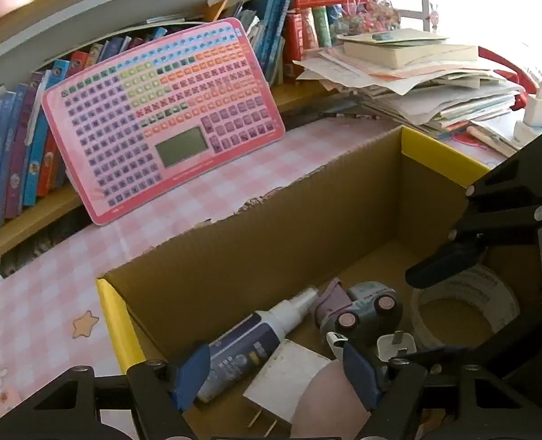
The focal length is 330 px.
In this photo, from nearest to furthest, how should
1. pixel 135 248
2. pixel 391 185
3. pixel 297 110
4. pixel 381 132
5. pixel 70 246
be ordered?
pixel 391 185 → pixel 135 248 → pixel 70 246 → pixel 381 132 → pixel 297 110

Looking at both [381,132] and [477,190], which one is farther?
[381,132]

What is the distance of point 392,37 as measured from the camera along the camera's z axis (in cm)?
48.0

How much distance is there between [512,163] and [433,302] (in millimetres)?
146

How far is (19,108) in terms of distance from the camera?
1.228ft

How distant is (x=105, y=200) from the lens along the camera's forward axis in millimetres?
417

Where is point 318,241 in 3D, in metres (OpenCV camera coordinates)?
(0.035, 0.015, 0.241)

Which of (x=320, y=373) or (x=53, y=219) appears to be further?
(x=53, y=219)

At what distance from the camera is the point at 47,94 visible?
0.364 metres

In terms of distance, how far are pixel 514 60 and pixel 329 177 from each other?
122.4 cm

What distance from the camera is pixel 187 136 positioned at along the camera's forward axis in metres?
0.454

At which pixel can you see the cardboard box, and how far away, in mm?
(259, 235), 210 mm

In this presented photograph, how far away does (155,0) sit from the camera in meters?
0.511

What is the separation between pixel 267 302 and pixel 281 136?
1.071ft

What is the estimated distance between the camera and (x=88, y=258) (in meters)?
0.373

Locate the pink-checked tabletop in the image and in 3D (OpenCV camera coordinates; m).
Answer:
(53, 293), at (-0.265, 0.080, 0.337)

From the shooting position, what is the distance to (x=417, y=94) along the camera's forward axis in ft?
1.406

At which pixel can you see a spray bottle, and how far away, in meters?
[250, 347], 0.213 meters

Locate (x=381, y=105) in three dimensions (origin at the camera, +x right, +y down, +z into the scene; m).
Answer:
(0.168, -0.182, 0.478)

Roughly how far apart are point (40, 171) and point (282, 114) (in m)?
0.407
